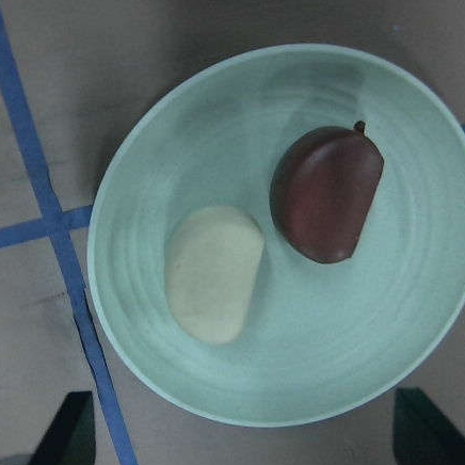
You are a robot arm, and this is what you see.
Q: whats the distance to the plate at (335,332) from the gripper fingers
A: 13.8 centimetres
